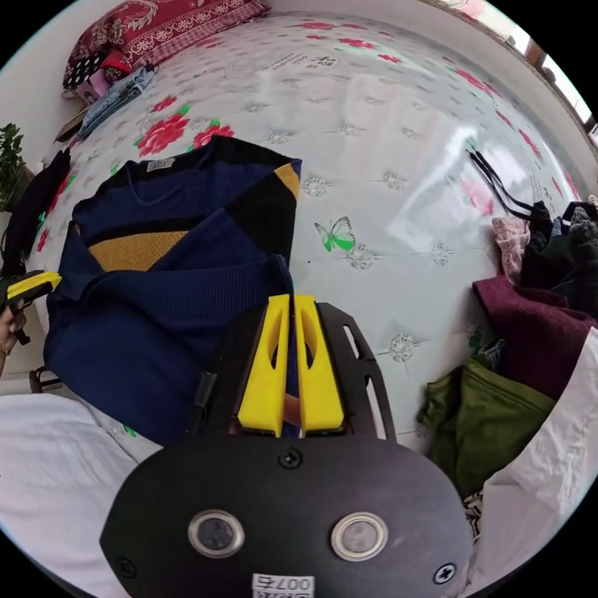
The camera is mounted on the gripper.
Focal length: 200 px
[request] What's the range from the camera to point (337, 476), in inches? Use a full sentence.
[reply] The distance from the camera to point (337, 476) is 1.6 inches.
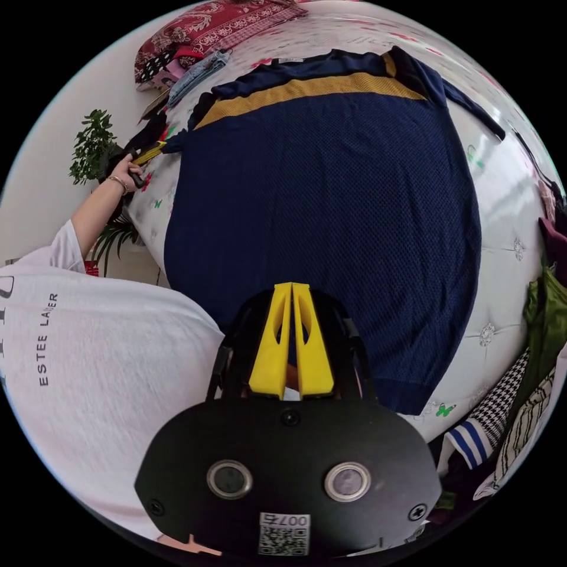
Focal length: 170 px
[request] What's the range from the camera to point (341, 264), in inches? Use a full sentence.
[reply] The distance from the camera to point (341, 264) is 7.7 inches.
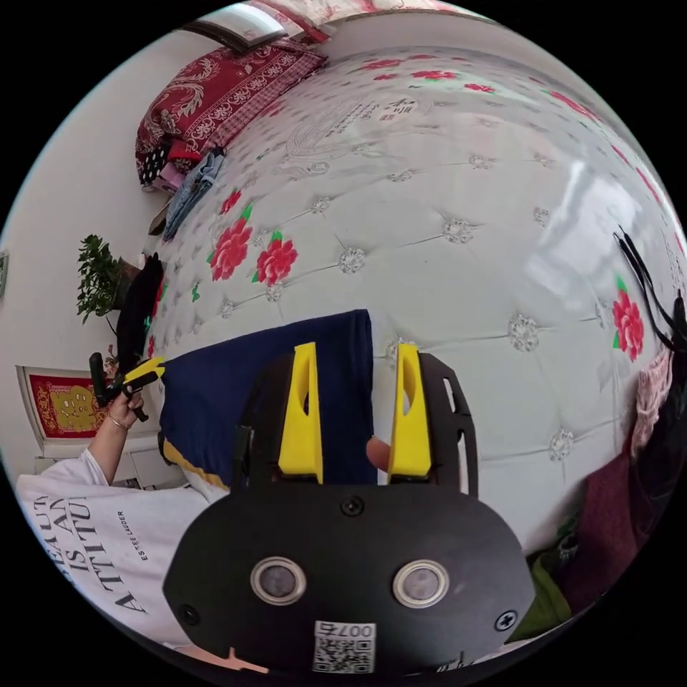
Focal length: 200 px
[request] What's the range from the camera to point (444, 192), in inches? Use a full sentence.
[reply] The distance from the camera to point (444, 192) is 7.2 inches.
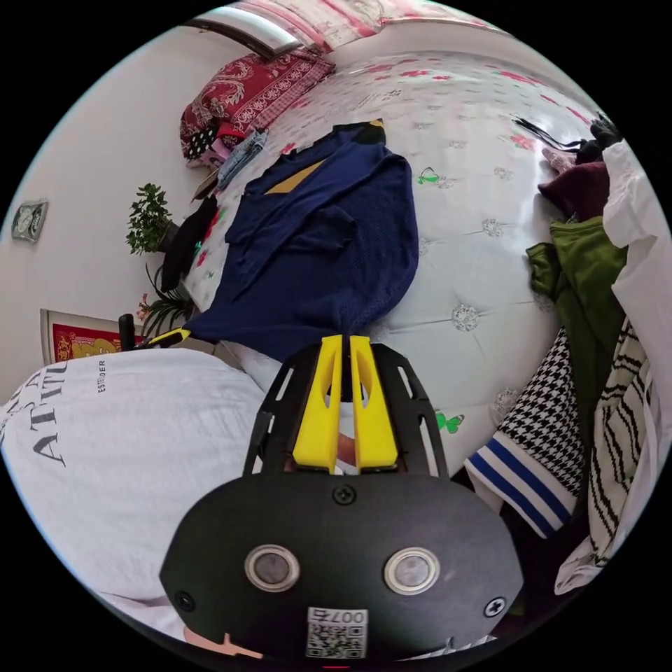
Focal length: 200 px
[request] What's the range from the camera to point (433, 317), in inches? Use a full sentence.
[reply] The distance from the camera to point (433, 317) is 9.8 inches.
